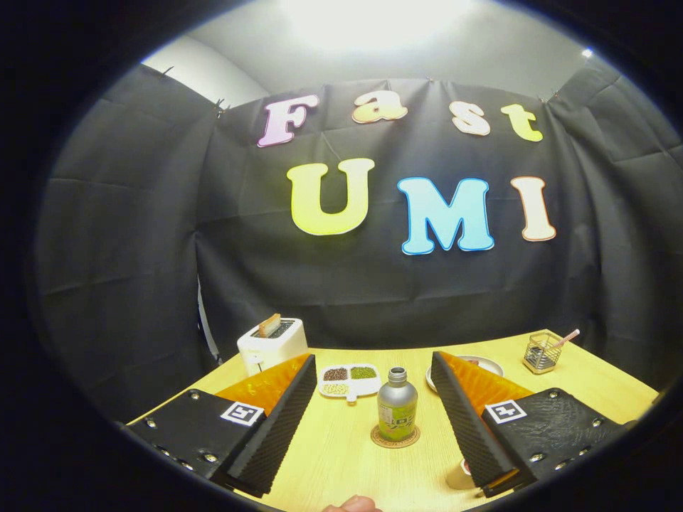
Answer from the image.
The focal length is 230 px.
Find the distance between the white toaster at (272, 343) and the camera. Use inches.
18.0 in

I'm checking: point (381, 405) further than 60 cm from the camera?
No

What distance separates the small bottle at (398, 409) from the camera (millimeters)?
241 mm

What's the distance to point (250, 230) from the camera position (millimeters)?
812 mm

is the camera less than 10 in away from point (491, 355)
No

